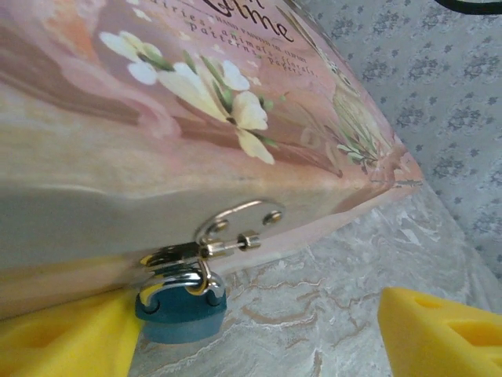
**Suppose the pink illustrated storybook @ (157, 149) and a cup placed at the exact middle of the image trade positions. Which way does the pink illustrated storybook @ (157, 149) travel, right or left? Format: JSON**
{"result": "right"}

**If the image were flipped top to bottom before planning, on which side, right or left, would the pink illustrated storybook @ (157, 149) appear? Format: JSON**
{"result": "left"}

